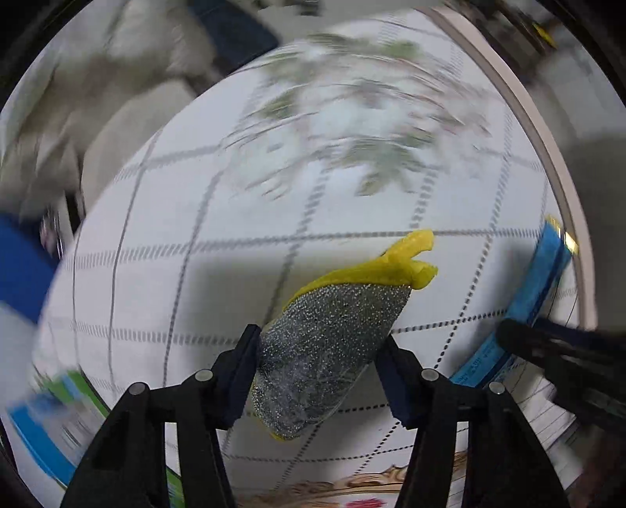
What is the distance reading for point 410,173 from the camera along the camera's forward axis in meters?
0.12

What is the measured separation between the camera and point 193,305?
123 mm

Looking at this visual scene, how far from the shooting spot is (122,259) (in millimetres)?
118

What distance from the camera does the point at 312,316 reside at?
100mm

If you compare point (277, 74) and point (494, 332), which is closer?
point (277, 74)

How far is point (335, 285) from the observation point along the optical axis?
0.331ft

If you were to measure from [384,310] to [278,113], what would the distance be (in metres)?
0.12

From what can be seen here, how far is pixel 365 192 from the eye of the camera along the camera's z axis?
0.388ft

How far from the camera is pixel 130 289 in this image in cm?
12.1

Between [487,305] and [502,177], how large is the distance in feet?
0.29

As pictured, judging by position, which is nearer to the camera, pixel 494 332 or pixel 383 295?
pixel 383 295

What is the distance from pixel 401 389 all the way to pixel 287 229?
8.9cm

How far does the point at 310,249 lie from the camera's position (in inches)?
4.76

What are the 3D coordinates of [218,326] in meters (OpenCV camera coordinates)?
(-0.055, 0.035, 0.124)

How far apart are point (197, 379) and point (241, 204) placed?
3.37 inches

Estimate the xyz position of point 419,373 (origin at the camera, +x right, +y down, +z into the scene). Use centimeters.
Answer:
(3.8, 4.0, 7.6)

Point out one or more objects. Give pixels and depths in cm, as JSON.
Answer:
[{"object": "scrubber", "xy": [332, 340], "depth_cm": 9.7}]
